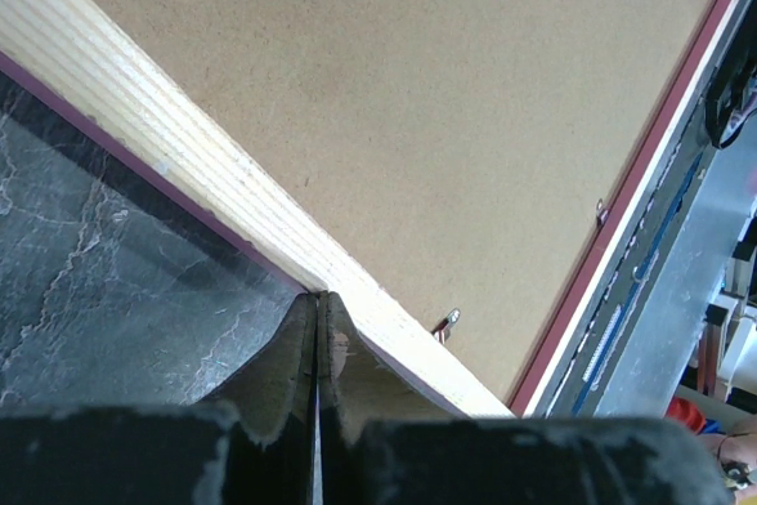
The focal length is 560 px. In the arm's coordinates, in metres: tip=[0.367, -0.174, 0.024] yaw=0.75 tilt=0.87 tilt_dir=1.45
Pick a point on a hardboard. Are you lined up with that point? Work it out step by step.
Hardboard: pixel (429, 74)
Going straight down, the gripper lands at: (276, 283)
Error right in the image ≈ 0.055 m
Error up in the image ≈ 0.056 m
Image right, in the arm's axes = (cos(yaw), sin(yaw)) = (cos(0.75), sin(0.75)) = (0.732, 0.682)
Image up, in the arm's axes = (-sin(yaw), cos(yaw)) = (-0.682, 0.732)
Move = error right × image right + error up × image up = 0.055 × (0.732, 0.682) + 0.056 × (-0.682, 0.732) = (0.002, 0.079) m
Target = tip + move = (0.367, -0.174) + (0.002, 0.079) = (0.369, -0.095) m
Distance to move = √(0.002² + 0.079²) = 0.079 m
Lined up (within 0.02 m)? 0.079 ≥ 0.02, so no
